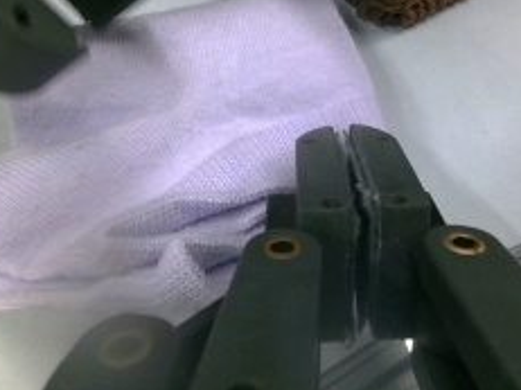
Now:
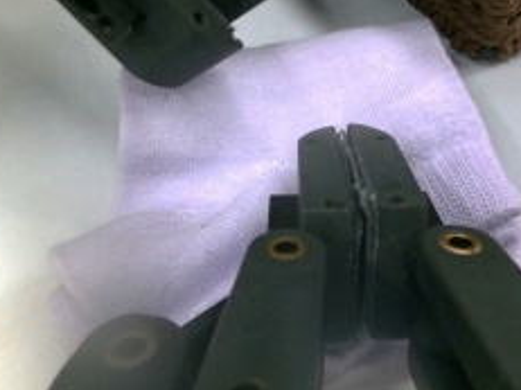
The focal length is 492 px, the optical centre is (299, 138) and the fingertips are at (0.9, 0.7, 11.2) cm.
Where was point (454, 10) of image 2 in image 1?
out of view
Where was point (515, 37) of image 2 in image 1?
[414, 2]
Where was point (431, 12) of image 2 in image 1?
out of view
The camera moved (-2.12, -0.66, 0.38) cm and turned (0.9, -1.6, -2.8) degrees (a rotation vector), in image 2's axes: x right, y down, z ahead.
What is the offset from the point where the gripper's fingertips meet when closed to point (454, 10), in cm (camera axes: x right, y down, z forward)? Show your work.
Same point in image 1: out of view, so can't triangulate
Depth ≈ 14.0 cm
Right of the camera = (x - centre x) · depth / focal length = (454 - 299) · 14.0 / 492 = 4.4 cm
Down from the camera = (y - centre y) · depth / focal length = (10 - 138) · 14.0 / 492 = -3.6 cm
Offset = (right, down, depth) - fingertips = (4.4, -3.6, 14.0) - (0.9, 0.7, 11.2) = (3.5, -4.3, 2.8) cm
If I closed now, would that point be between the fingertips? no
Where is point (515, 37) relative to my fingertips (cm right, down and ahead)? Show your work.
Same point in image 1: (414, 2)
Lens distortion: small
Corrected for the turn = (414, 2) rotated by (-0.9, 1.6, 2.8) degrees = (434, 15)
Parallax in x = 434 - 515 = -81 px
Pixels from centre = 434 - 299 = 135 px
Depth = (focal length · move right - pixels from centre · move ahead) / parallax = (492 · (-2.12) - 135 · 0.38) / (-81) = (-1043.04 - 51.3) / (-81) = -1094.34 / (-81) = 13.5 cm
Right of the camera = (x - centre x) · depth / focal length = (515 - 299) · 13.5 / 492 = 5.9 cm
Down from the camera = (y - centre y) · depth / focal length = (37 - 138) · 13.5 / 492 = -2.8 cm
Offset = (right, down, depth) - fingertips = (5.9, -2.8, 13.5) - (0.9, 0.7, 11.2) = (5.0, -3.5, 2.3) cm
If I closed now, would that point be between the fingertips? no
